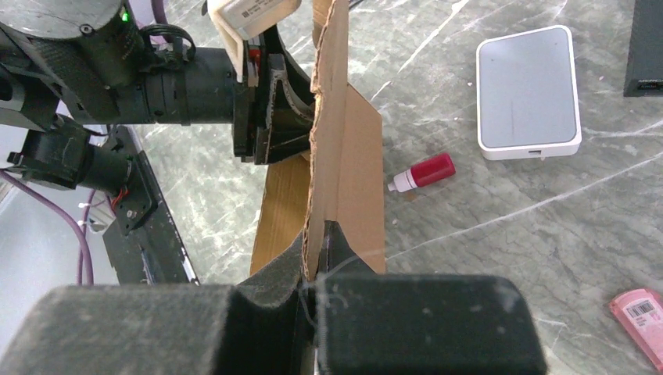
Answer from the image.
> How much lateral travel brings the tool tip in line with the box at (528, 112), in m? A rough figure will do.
0.15 m right
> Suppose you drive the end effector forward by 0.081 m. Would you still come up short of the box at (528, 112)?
yes
